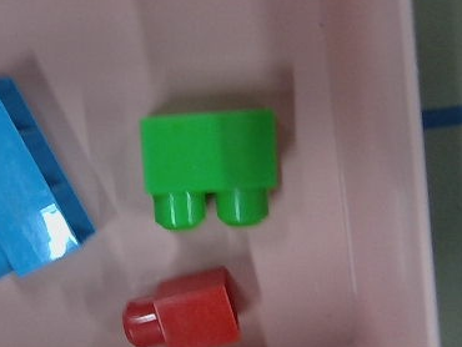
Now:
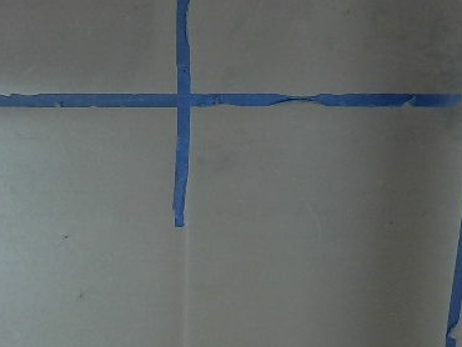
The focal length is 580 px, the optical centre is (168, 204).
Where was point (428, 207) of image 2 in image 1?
out of view
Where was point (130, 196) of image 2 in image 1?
out of view
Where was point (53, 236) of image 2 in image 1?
out of view
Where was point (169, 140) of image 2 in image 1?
out of view
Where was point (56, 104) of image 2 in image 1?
out of view
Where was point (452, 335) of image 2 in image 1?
out of view
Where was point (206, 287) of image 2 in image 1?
out of view
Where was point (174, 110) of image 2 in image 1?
out of view
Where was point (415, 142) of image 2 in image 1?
out of view
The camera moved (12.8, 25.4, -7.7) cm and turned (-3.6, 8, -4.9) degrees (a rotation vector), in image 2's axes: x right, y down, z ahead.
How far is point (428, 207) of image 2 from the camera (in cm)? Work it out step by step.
In image 1: out of view, so can't triangulate
Estimated depth ≈ 47.4 cm
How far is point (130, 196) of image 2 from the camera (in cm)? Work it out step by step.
In image 1: out of view, so can't triangulate
Estimated depth ≈ 45.9 cm
